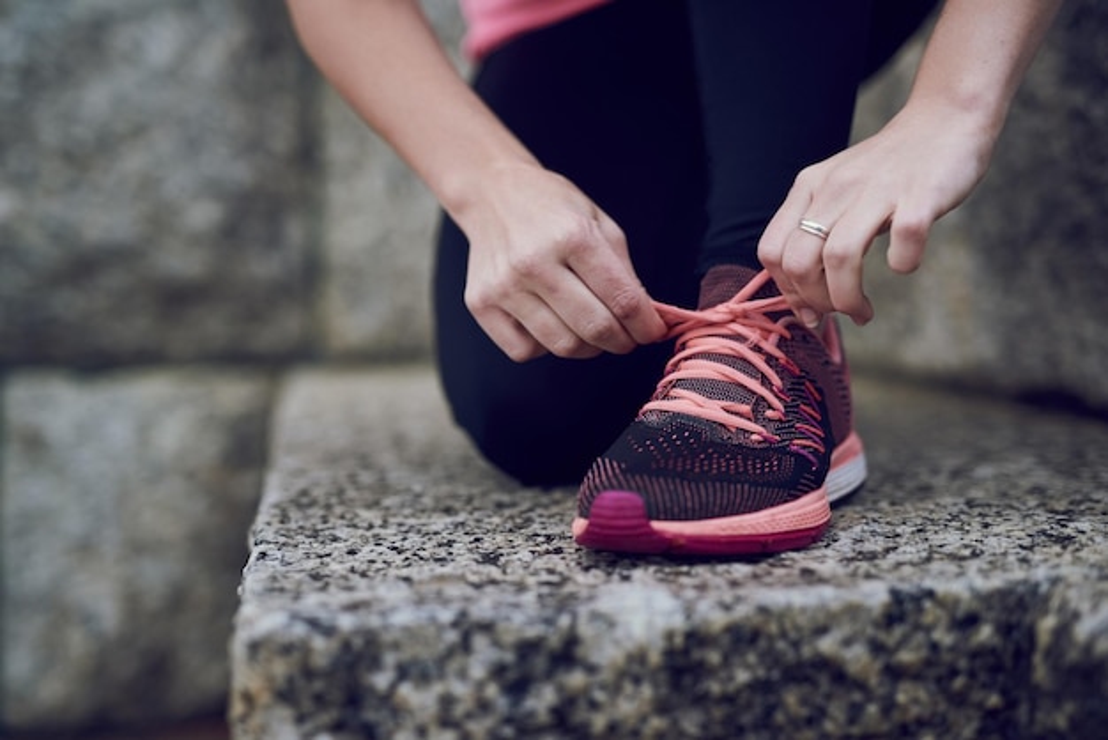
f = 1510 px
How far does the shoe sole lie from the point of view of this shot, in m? 0.778 meters
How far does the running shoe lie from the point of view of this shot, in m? 0.811 meters
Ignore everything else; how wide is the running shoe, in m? 0.113 meters
